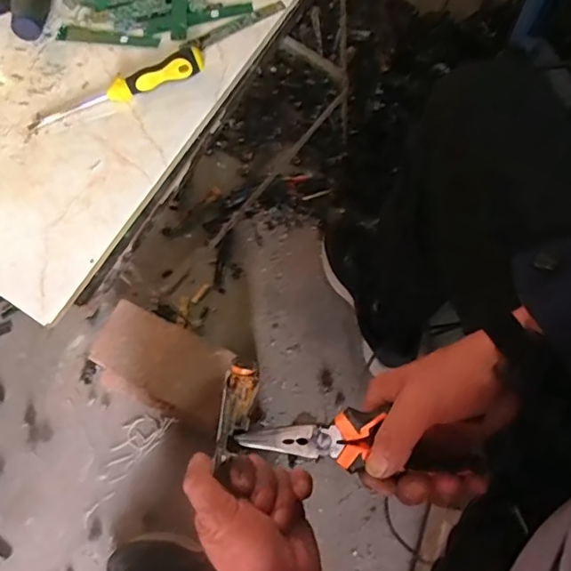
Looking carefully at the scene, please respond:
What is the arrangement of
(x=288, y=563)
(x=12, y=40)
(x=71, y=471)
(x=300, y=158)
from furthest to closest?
(x=300, y=158) → (x=71, y=471) → (x=12, y=40) → (x=288, y=563)

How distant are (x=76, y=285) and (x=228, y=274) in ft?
1.510

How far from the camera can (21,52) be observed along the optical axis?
1.609 ft

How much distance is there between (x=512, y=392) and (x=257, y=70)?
13.28 inches

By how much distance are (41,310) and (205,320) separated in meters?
0.444

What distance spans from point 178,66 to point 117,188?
112mm

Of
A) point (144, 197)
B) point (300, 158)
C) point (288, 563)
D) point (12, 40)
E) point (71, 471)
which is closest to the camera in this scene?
point (288, 563)

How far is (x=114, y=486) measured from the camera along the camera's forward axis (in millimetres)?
792

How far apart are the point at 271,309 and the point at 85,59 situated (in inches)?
18.19

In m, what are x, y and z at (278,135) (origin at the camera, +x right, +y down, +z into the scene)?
(-0.011, -0.249, 0.912)

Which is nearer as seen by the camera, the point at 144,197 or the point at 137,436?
the point at 144,197

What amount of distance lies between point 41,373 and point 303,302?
0.420 m

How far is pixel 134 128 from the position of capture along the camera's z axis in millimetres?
457

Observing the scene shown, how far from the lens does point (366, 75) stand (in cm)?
87.7

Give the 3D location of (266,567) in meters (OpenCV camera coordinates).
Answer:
(-0.012, 0.171, 0.332)

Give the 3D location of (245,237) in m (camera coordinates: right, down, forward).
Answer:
(-0.064, -0.079, 0.890)

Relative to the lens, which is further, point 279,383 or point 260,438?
point 279,383

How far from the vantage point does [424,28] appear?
82.3 cm

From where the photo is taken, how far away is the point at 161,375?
0.741 metres

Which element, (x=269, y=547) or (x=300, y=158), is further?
(x=300, y=158)

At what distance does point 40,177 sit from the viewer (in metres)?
0.450

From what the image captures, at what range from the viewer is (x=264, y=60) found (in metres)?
0.494

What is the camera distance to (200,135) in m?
0.461
